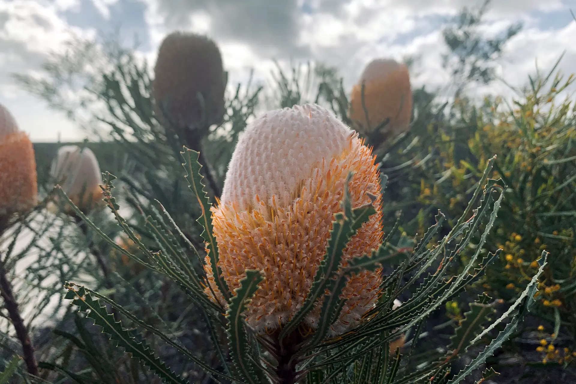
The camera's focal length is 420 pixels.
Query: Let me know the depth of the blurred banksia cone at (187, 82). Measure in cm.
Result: 45.4
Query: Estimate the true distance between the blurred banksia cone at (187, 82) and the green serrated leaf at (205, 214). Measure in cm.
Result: 31.7
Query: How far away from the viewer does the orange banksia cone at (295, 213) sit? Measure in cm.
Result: 18.3
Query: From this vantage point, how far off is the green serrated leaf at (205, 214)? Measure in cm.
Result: 17.4
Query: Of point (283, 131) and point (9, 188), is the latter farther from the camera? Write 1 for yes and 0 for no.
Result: 1
